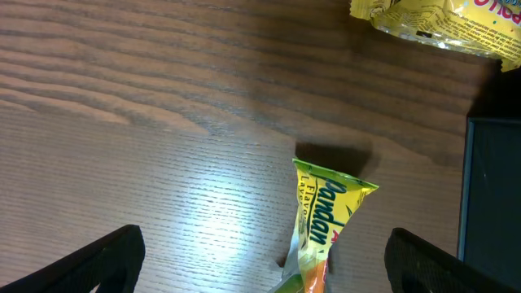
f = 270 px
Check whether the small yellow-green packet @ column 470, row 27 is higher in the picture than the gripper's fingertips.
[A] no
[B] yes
[B] yes
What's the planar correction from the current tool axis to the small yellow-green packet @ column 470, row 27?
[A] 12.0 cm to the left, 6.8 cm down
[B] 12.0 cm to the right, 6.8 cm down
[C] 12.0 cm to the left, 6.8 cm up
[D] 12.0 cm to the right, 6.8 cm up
[D] 12.0 cm to the right, 6.8 cm up
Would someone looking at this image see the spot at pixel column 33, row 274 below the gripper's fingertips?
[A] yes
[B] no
[A] yes
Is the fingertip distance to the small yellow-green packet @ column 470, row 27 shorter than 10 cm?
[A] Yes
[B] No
[B] No
